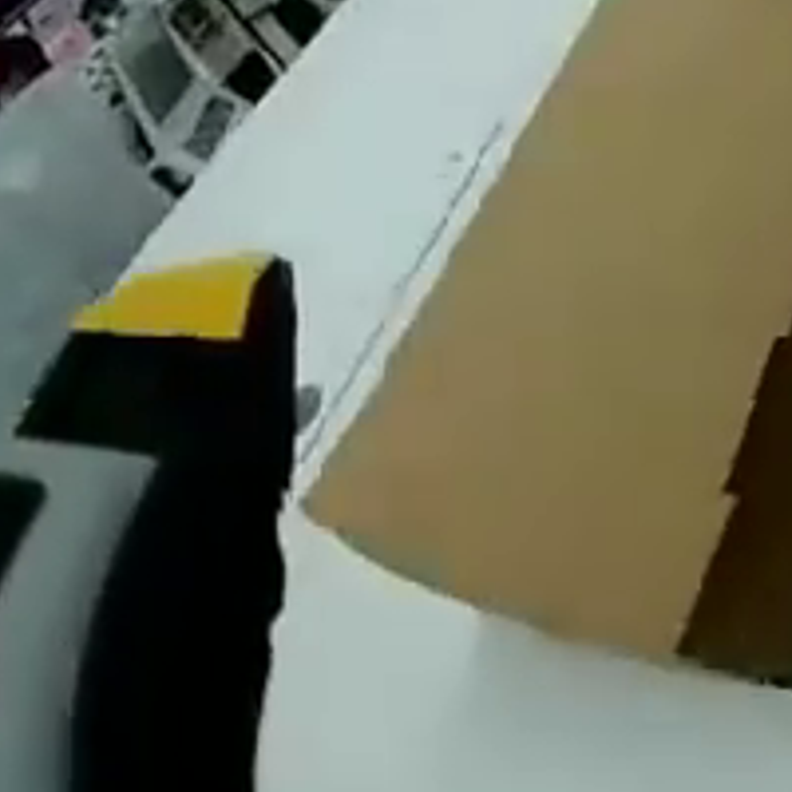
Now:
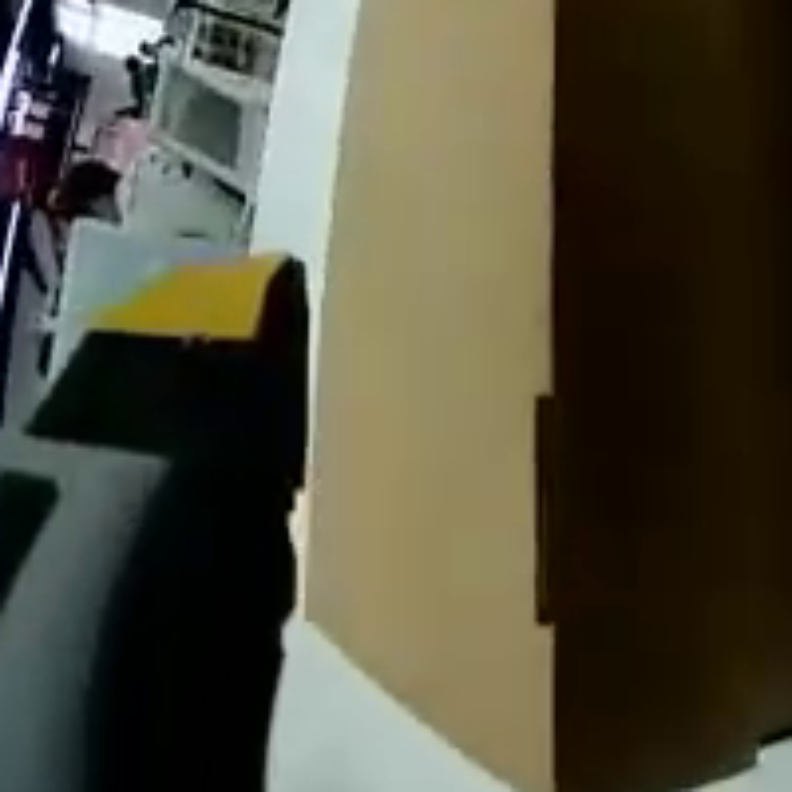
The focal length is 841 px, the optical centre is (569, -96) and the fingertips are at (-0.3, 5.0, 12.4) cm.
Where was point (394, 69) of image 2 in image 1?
[579, 126]
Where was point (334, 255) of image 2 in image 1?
[456, 255]
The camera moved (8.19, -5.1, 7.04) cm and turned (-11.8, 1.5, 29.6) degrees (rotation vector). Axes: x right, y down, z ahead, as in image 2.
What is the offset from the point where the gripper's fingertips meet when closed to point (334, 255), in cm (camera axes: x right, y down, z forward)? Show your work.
In image 1: (456, 255)
Lens distortion: too large to triangulate
Estimated depth ≈ 24.7 cm
Right of the camera ≈ -7.6 cm
Down from the camera ≈ 11.4 cm
Offset = (right, down, depth) − fingertips = (-7.6, 11.4, 24.7) − (-0.3, 5.0, 12.4) = (-7.3, 6.4, 12.3) cm
Between the fingers? no
